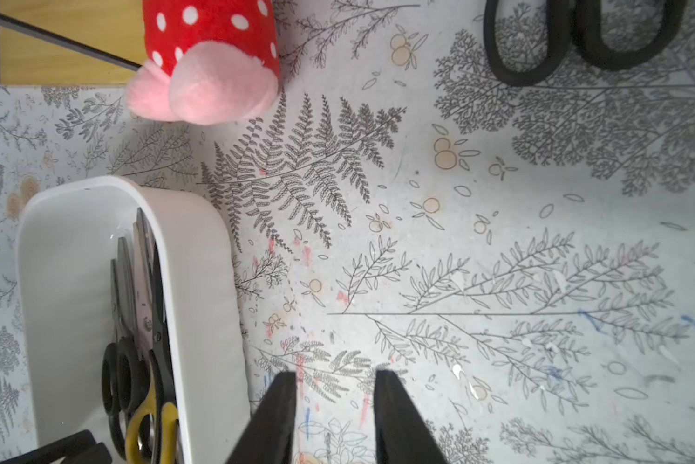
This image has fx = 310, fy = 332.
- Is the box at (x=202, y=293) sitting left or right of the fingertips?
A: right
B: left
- B
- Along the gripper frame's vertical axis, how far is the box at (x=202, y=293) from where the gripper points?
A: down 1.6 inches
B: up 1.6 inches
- A
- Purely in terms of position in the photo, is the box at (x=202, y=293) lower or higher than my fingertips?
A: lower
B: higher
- B
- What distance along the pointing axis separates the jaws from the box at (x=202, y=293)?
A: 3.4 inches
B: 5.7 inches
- A
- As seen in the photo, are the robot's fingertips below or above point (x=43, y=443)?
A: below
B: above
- B
